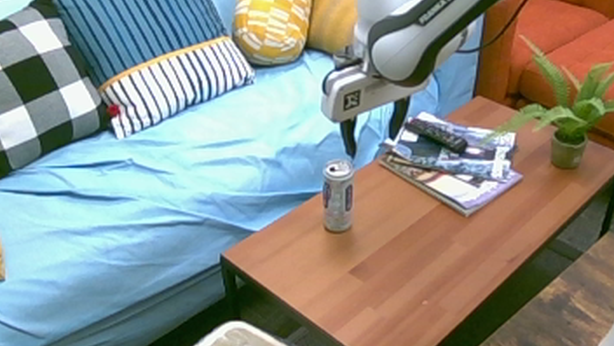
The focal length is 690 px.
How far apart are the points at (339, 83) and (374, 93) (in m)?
0.08
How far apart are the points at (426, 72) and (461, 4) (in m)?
0.11
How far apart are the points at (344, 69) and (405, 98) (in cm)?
15.7
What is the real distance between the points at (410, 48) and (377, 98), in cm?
23.5
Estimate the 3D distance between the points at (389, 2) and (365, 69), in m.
0.12
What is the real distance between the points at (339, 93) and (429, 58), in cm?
20.8
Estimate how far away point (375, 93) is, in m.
1.11
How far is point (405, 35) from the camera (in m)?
0.89
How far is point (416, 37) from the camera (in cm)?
88.1
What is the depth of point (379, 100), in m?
1.12
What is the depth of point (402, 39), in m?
0.89
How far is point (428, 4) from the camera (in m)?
0.85
